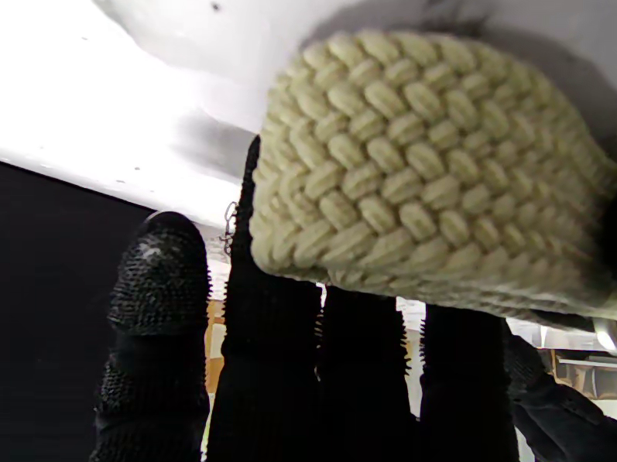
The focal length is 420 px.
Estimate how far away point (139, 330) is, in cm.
9.3
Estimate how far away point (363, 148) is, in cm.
6.1
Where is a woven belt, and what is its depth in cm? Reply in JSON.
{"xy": [419, 165], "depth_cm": 5.9}
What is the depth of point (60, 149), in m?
0.12
